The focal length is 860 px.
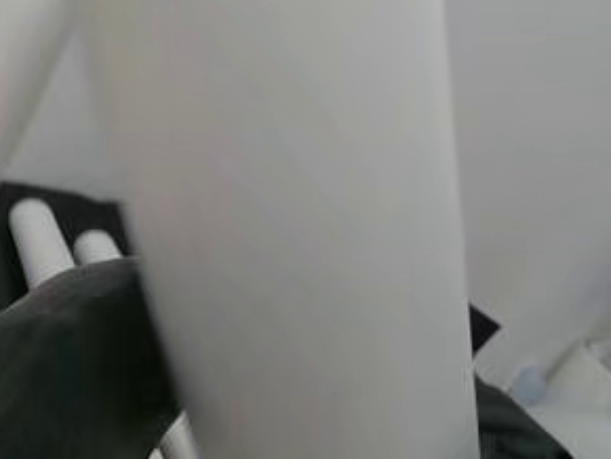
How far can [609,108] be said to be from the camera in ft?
2.778

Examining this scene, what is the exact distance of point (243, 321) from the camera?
0.077 meters

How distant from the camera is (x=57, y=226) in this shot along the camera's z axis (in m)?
0.509

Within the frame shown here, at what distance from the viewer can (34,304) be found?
0.080m

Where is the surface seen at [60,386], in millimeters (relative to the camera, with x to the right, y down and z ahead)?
(-19, 12, 69)

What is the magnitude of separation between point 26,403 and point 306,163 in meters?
0.029

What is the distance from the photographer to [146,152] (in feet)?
0.246

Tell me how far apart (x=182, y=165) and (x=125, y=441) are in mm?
25

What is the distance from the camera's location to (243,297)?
0.076 meters

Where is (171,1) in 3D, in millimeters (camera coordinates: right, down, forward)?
(-10, -18, 68)

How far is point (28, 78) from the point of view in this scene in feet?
0.863

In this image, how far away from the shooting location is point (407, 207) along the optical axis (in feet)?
0.248

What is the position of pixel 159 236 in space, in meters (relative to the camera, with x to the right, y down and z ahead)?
(-0.013, 0.001, 0.078)

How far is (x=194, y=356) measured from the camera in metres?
0.082
